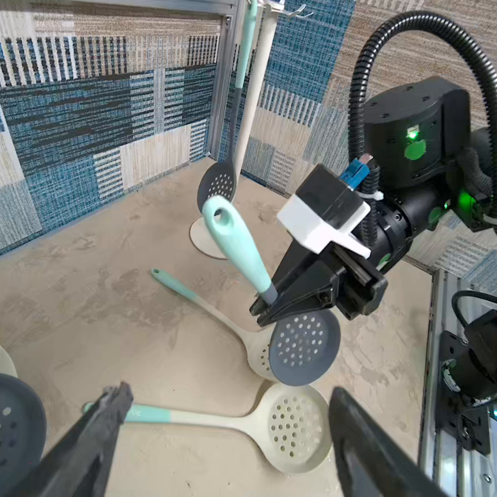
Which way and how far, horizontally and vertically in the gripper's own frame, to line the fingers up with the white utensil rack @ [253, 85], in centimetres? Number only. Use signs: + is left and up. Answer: (-4.1, 9.5)
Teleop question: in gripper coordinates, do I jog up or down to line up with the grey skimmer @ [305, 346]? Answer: down
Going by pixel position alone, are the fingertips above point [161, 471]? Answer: yes
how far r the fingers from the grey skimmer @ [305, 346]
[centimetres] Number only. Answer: 24.5
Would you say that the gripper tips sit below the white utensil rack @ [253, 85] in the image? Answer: yes
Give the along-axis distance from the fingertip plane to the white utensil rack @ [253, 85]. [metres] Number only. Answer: 0.424
